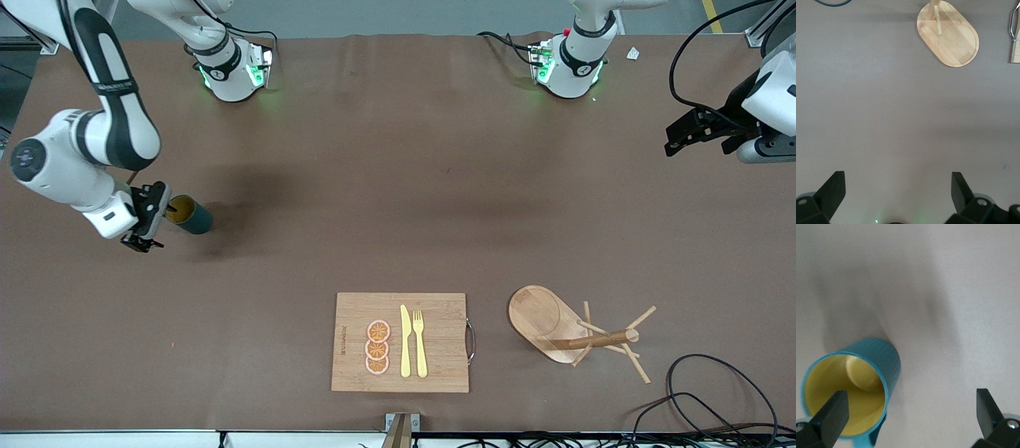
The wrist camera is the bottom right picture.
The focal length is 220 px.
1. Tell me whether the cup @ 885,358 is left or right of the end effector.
Left
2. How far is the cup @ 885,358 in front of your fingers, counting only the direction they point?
70 mm
